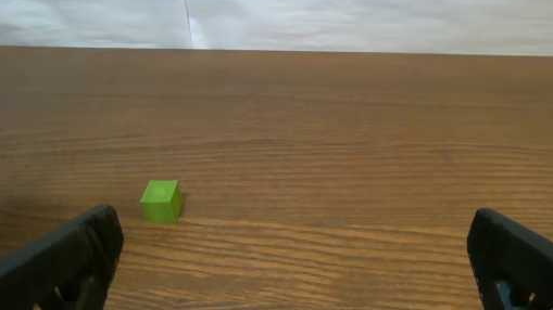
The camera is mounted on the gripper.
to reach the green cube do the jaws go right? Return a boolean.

false

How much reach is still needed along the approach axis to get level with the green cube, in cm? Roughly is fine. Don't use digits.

sixteen centimetres

